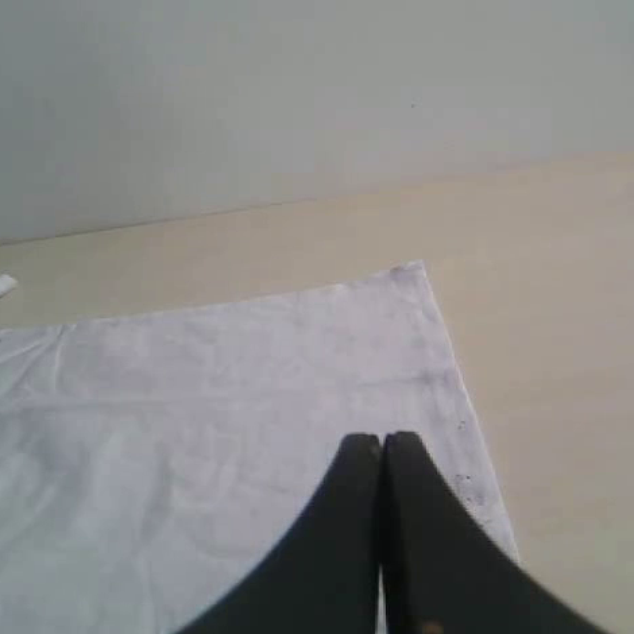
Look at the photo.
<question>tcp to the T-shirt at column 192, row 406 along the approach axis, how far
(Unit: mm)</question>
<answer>Around 268 mm</answer>
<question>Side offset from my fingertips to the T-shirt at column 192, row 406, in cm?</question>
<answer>11.4 cm to the left</answer>
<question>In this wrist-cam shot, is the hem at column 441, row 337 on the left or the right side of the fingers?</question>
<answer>Right</answer>
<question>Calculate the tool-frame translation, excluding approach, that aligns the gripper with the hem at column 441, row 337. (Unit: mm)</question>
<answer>46 mm to the right and 107 mm down</answer>
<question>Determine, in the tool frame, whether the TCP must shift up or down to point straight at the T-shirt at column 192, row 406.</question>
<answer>Down</answer>
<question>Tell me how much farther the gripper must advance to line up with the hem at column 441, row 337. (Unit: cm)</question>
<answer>Around 30.9 cm</answer>
